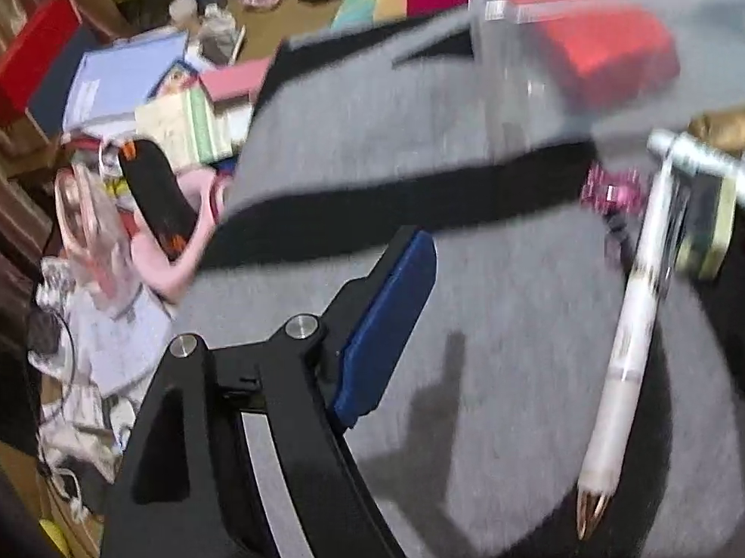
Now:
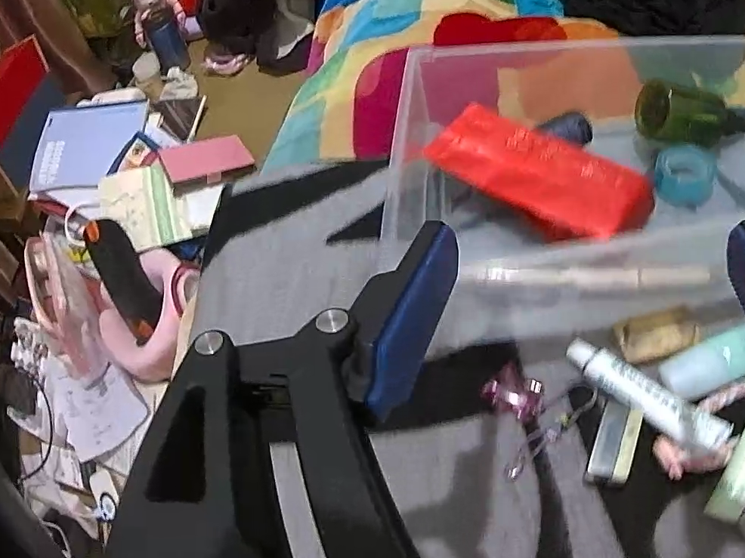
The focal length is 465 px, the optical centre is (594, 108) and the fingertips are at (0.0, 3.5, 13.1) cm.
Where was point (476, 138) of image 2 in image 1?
out of view
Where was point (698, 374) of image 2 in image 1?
out of view
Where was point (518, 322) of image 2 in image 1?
[594, 121]
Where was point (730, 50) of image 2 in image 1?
out of view
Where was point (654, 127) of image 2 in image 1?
out of view
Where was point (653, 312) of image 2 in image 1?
[729, 110]
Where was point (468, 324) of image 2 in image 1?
[540, 125]
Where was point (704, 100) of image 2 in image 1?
out of view
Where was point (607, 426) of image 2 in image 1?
[696, 207]
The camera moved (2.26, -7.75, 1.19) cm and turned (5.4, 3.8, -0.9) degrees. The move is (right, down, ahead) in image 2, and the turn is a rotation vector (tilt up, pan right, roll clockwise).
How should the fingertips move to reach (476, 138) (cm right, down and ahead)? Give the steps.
Same point in image 1: out of view, so can't triangulate
Depth ~ 27.7 cm
Right of the camera ~ -7.2 cm
Down from the camera ~ 1.8 cm
From the fingertips = (right, down, depth) - fingertips = (-7.2, 1.8, 27.7) - (0.0, 3.5, 13.1) = (-7.2, -1.7, 14.6) cm
Between the fingers? no
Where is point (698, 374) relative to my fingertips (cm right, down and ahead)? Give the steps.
Same point in image 1: out of view, so can't triangulate
Depth ~ 18.1 cm
Right of the camera ~ 4.7 cm
Down from the camera ~ 12.0 cm
From the fingertips = (right, down, depth) - fingertips = (4.7, 12.0, 18.1) - (0.0, 3.5, 13.1) = (4.7, 8.5, 5.0) cm
Between the fingers? no
